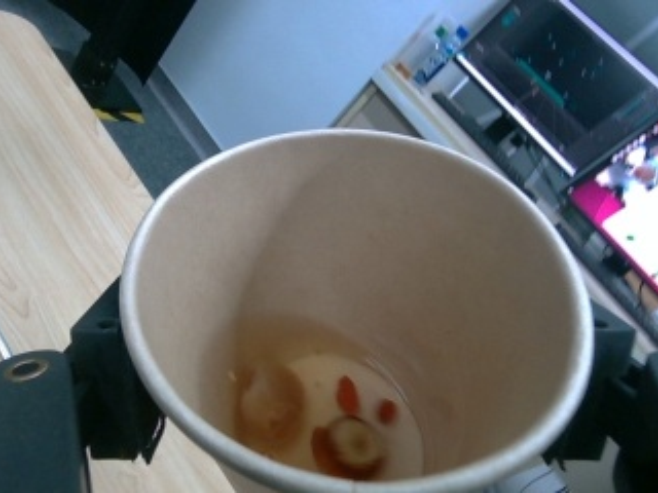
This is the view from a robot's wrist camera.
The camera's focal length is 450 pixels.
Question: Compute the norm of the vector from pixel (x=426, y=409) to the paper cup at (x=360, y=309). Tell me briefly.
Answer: Around 32 mm, point to point.

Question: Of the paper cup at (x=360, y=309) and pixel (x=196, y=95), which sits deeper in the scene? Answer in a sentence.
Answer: The more distant is pixel (x=196, y=95).

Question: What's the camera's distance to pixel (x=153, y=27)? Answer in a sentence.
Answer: It's roughly 1466 mm from the lens.

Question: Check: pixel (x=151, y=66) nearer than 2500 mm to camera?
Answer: Yes.

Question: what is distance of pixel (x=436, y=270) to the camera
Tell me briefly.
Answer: Maybe 105 mm.

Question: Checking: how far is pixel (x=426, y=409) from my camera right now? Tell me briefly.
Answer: 118 mm from the camera.

